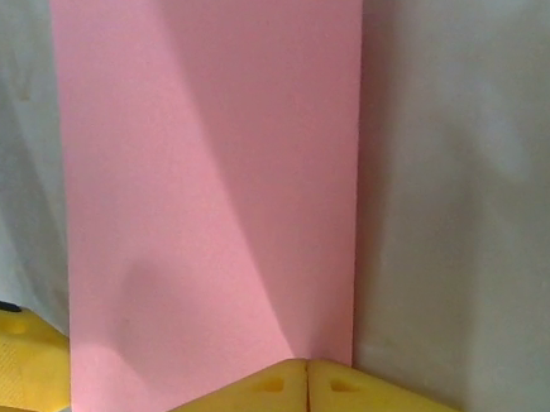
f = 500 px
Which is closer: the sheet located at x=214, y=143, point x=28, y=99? the sheet located at x=214, y=143
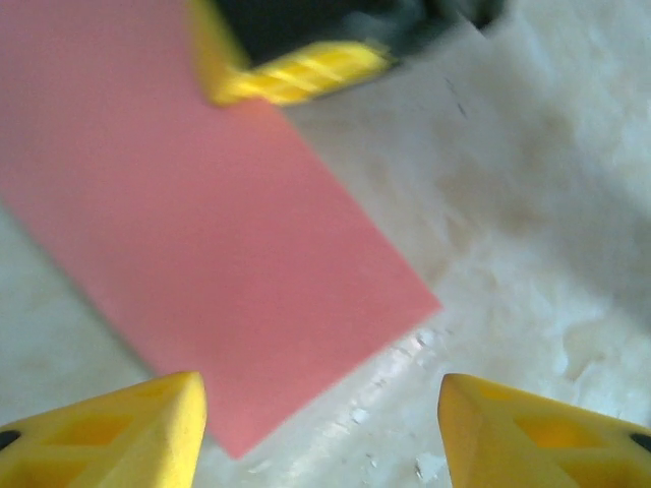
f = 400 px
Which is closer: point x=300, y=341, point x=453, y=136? point x=300, y=341
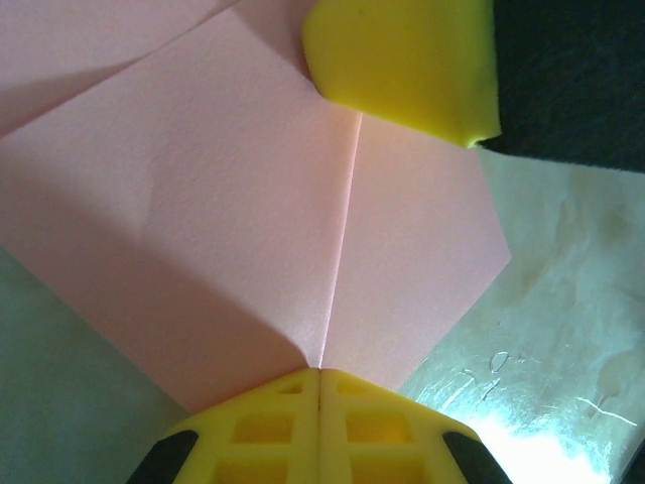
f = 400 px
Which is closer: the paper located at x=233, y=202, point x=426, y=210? the paper located at x=233, y=202
